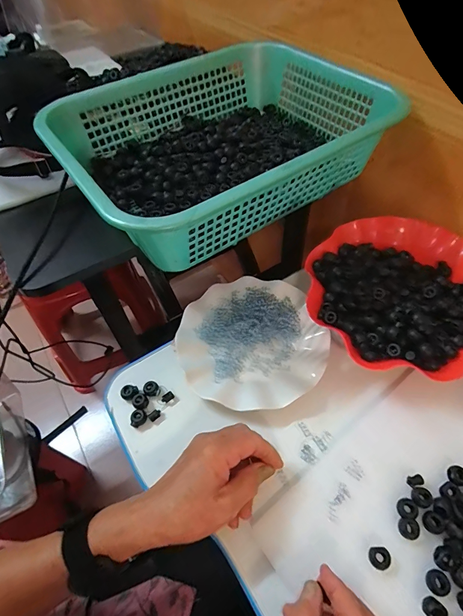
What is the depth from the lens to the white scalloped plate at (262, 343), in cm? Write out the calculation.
Opposite edges: (174, 343), (330, 343)
Physical span parallel to the image plane ≈ 19.4 cm
Span in the image = 330 - 174 = 156 px
Focal length ≈ 350 px
Distance from the camera = focal length × physical span / span in the image = 350 × 19.4 / 156 = 43.5 cm
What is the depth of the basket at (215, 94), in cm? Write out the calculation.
Opposite edges: (107, 223), (387, 84)
Physical span parallel to the image plane ≈ 40.3 cm
Span in the image = √((387 - 107)² + (223 - 84)²) = 313 px
Distance from the camera = focal length × physical span / span in the image = 350 × 40.3 / 313 = 45.1 cm
